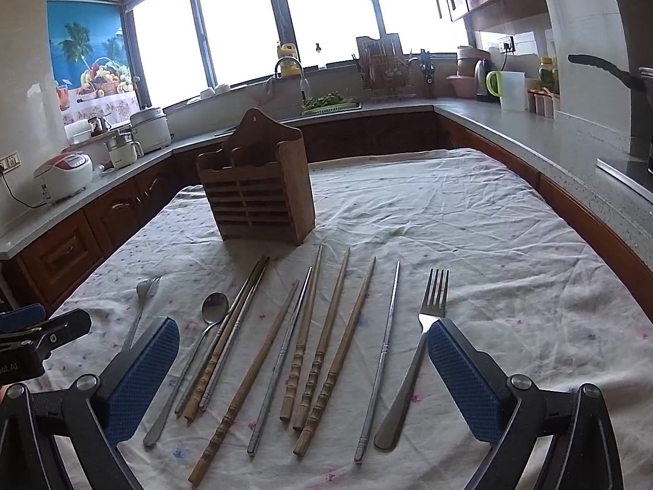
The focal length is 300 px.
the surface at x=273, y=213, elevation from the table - 4.4 cm
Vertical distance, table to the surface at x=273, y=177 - 9.5 cm
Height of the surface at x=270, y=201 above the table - 6.2 cm
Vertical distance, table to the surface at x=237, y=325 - 0.0 cm
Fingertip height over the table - 10.3 cm
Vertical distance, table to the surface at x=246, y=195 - 7.1 cm
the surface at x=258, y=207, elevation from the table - 5.3 cm
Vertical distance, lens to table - 19.4 cm
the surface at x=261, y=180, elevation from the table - 9.1 cm
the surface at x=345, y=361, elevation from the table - 0.0 cm
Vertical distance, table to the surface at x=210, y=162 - 11.9 cm
